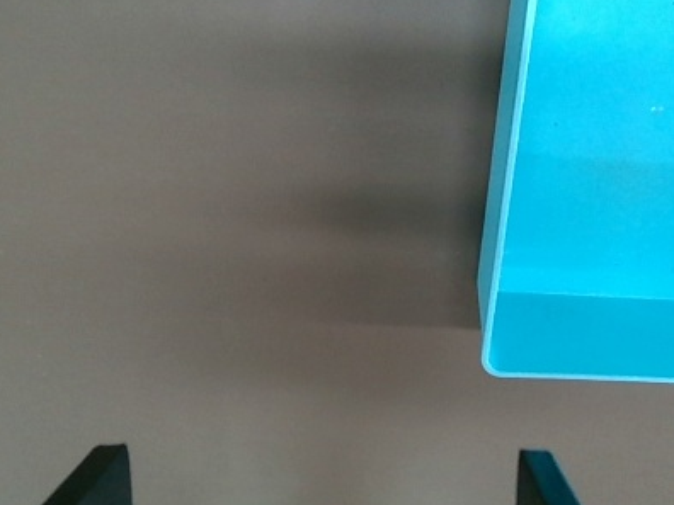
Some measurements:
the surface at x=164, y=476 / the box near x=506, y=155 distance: 17.2 inches
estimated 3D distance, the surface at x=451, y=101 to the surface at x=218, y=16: 6.7 inches
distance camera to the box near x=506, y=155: 15.2 inches
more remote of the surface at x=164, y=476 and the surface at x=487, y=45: the surface at x=164, y=476
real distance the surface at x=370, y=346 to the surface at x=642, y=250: 9.0 inches
